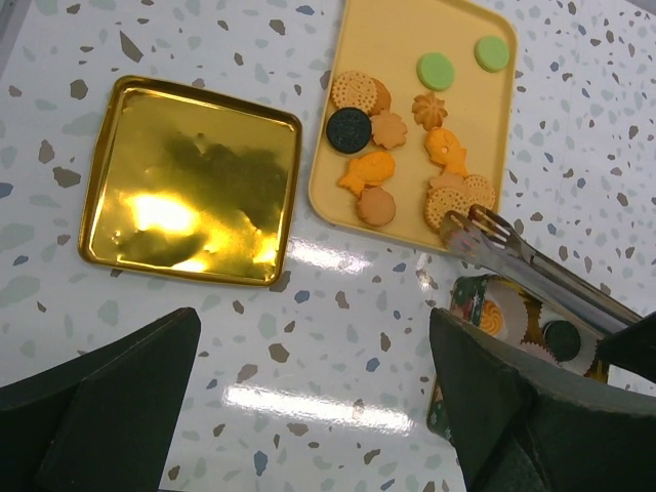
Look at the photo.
**The round lattice biscuit at x=458, y=201 is how far from the camera? [inches] Just the number.**
17.1

**Would you say the yellow tray at x=410, y=31 is behind the spot at x=37, y=142, depth-wise, from the camera's view?**
yes

**I'd like the distance from the camera to the gold lid at x=190, y=179. [inches] Just the number.**
14.6

**From where this photo was taken, how far away is the spot at x=438, y=104? [inches] Just the number.**
17.5

**Identify whichever of the cookies at x=390, y=129 and the spot at x=478, y=408 lies farther from the camera.**
cookies at x=390, y=129

